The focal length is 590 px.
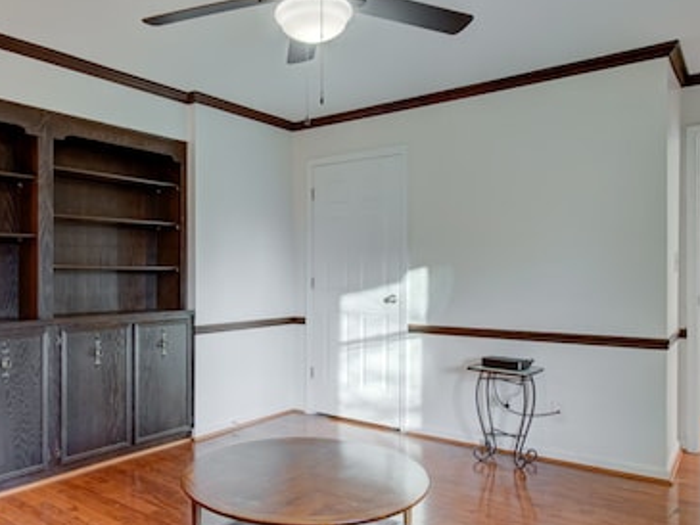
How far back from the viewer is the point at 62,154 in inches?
143

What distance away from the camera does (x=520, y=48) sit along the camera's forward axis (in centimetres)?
350

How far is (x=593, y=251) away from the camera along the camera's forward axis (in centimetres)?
371

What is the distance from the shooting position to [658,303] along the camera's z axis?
3.52m

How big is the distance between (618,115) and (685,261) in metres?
1.09

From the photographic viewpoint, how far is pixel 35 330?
310 centimetres

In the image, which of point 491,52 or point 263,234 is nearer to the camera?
point 491,52

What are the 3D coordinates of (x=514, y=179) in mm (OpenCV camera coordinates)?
(1050, -539, 3997)

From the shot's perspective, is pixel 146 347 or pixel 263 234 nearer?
pixel 146 347

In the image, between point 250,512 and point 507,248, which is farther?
point 507,248

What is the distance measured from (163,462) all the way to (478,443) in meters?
2.07

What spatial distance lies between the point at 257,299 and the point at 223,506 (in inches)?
108

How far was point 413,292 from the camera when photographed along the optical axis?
173 inches

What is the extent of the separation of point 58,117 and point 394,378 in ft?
9.52

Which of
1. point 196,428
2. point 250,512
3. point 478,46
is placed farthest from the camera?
point 196,428

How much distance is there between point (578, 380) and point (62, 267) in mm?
3168

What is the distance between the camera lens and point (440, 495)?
3.18 meters

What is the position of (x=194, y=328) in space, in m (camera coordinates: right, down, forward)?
(-1.11, 0.47, 4.09)

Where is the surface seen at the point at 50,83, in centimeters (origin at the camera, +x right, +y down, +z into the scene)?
(-175, -104, 329)

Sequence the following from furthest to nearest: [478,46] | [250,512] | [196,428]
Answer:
[196,428] → [478,46] → [250,512]

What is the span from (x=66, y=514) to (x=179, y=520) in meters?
0.57

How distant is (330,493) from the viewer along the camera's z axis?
2.11m

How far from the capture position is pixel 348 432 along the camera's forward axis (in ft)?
14.4
